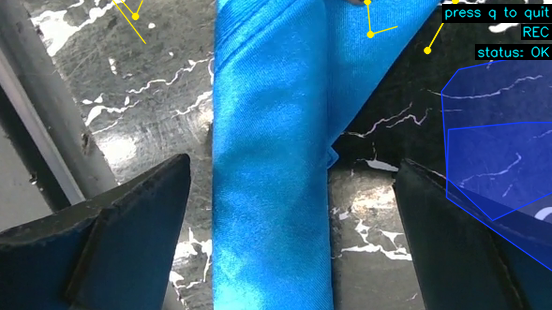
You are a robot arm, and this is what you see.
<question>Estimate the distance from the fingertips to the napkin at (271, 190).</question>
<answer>2.1 cm</answer>
